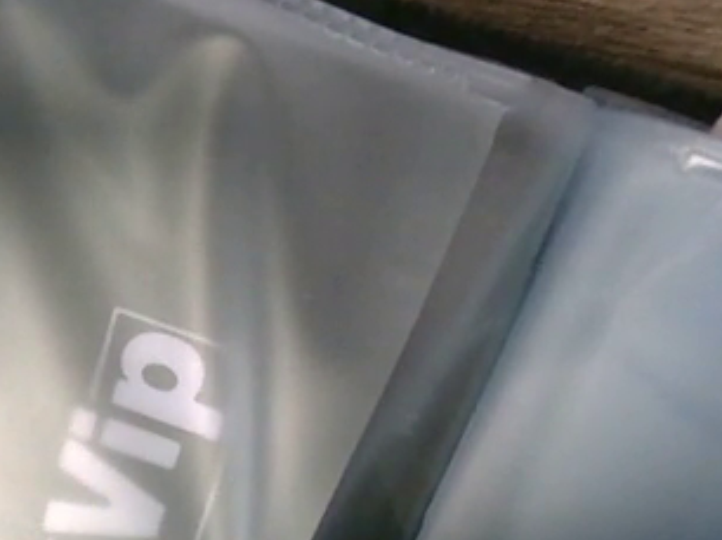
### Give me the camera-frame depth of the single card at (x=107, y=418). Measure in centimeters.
roughly 8.6 cm

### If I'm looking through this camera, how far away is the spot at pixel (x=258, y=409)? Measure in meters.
roughly 0.084 m

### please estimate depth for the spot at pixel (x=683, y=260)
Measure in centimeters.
roughly 7.2 cm

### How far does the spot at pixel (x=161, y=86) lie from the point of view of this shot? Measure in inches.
roughly 3.2 in

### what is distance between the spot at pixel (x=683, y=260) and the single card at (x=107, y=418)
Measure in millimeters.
roughly 52 mm

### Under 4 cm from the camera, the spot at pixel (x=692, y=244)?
nope

